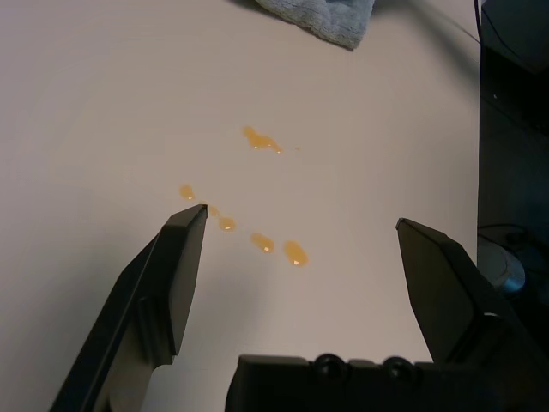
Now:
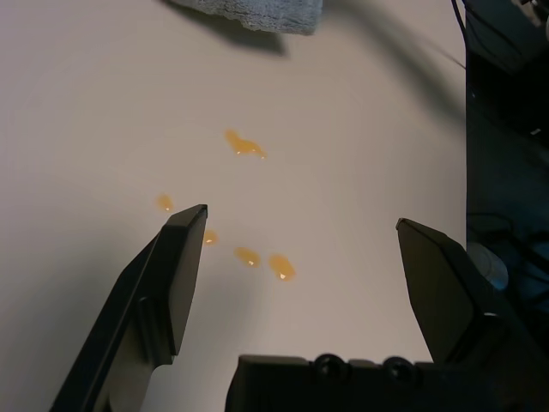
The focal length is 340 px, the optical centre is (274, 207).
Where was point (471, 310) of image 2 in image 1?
on the gripper
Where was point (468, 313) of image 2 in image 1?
on the gripper
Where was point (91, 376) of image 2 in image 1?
on the gripper
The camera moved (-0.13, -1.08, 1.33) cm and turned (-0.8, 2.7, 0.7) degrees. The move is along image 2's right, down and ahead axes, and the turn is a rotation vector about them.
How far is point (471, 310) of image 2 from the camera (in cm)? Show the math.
Match in image 1: it moves with the camera, so can't triangulate
Estimated depth ≈ 8.1 cm
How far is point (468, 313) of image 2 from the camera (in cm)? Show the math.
Match in image 1: it moves with the camera, so can't triangulate
Estimated depth ≈ 8.1 cm
